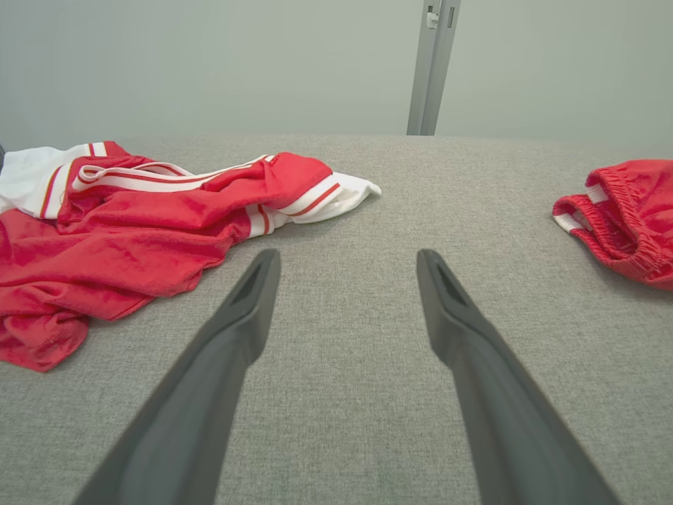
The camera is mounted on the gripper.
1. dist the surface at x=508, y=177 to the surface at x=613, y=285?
0.144 metres
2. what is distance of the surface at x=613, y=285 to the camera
0.233 metres
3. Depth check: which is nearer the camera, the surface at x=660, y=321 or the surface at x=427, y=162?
the surface at x=660, y=321
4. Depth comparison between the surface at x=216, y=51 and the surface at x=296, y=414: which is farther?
the surface at x=216, y=51
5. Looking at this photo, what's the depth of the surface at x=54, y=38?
0.571 metres
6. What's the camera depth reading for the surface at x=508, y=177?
0.337 metres
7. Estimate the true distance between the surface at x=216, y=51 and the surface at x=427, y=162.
0.489 metres
